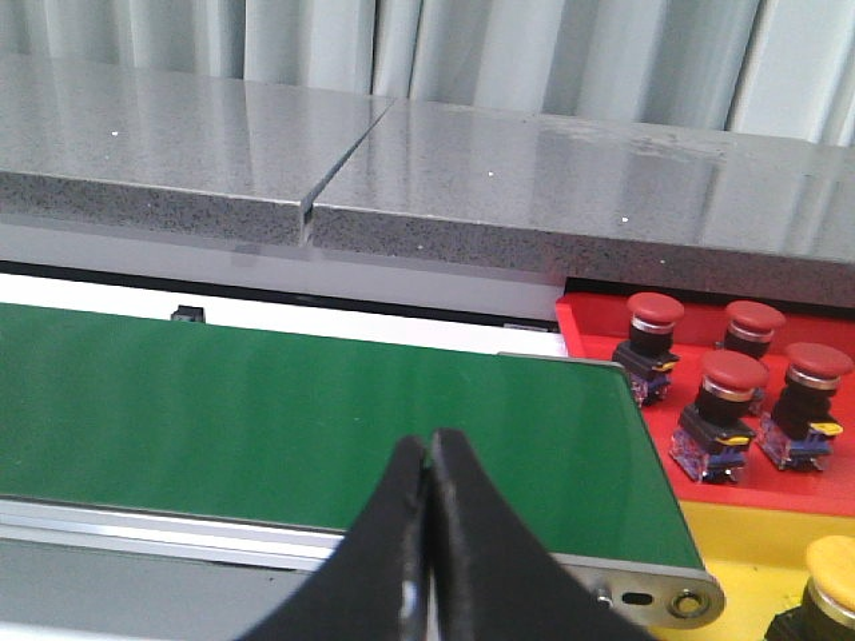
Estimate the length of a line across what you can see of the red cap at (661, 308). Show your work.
Real size ≈ 3.6 cm
Opposite edges: (628, 308), (683, 308)
Size in the image = 683 − 628 = 55 px
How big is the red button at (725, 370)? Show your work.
Real size ≈ 3.5 cm
Opposite edges: (703, 370), (767, 370)
Size in the image = 767 − 703 = 64 px
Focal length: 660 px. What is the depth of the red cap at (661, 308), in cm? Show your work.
Depth = focal length × real size / size in the image = 660 × 3.6 / 55 = 43.2 cm
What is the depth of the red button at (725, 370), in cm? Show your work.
Depth = focal length × real size / size in the image = 660 × 3.5 / 64 = 36.1 cm
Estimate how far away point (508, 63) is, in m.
1.074
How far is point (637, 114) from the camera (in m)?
1.105
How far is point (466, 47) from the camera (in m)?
1.068
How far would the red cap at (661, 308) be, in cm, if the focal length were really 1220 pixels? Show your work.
Depth = focal length × real size / size in the image = 1220 × 3.6 / 55 = 79.9 cm
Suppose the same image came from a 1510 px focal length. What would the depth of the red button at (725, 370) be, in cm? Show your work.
Depth = focal length × real size / size in the image = 1510 × 3.5 / 64 = 82.6 cm
